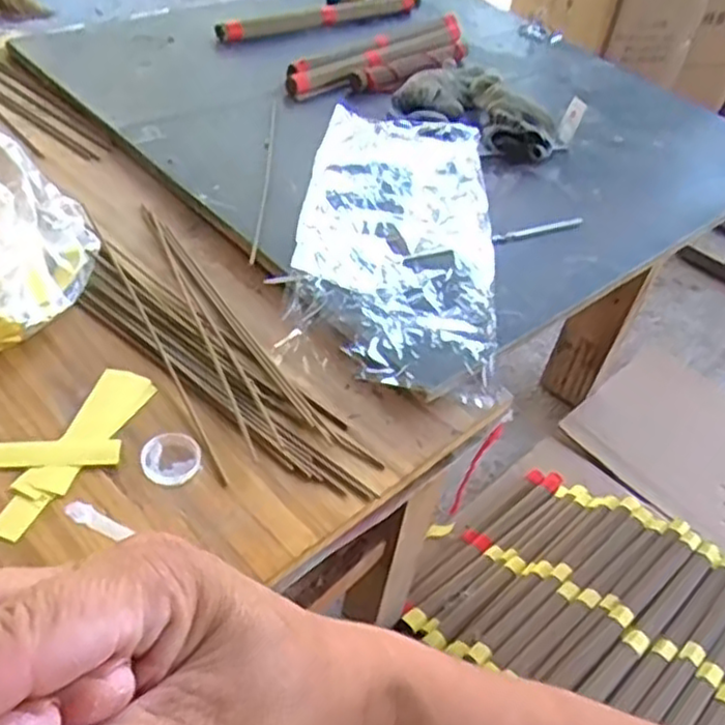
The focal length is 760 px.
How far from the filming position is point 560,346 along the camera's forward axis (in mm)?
1149

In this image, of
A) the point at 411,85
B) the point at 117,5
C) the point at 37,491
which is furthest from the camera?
the point at 117,5

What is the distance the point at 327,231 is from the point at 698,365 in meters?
0.957

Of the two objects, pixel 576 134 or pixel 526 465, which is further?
pixel 526 465

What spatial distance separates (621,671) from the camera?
2.404 ft

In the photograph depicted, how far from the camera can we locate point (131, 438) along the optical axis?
1.670 feet

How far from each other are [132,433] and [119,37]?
0.616m

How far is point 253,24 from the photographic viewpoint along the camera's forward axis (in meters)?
0.984

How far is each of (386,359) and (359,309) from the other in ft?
0.165

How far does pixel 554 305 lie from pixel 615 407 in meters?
0.550

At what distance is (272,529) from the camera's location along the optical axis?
478 millimetres

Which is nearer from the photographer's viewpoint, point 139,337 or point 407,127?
point 139,337

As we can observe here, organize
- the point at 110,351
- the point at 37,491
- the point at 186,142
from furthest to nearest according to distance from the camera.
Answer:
1. the point at 186,142
2. the point at 110,351
3. the point at 37,491

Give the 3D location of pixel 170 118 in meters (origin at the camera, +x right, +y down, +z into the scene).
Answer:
(-0.205, -0.260, 0.805)

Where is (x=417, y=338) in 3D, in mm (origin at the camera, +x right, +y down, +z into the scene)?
(43, -19, 590)

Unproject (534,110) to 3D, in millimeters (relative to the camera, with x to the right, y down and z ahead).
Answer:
(192, -280, 839)

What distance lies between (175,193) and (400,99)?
0.947 ft

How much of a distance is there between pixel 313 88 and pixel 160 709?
814 millimetres

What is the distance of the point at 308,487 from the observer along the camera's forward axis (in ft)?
1.645

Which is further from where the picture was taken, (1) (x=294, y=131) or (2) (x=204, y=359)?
(1) (x=294, y=131)

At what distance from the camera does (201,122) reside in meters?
0.813

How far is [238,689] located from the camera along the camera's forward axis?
0.166m

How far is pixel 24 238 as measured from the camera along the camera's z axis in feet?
1.873
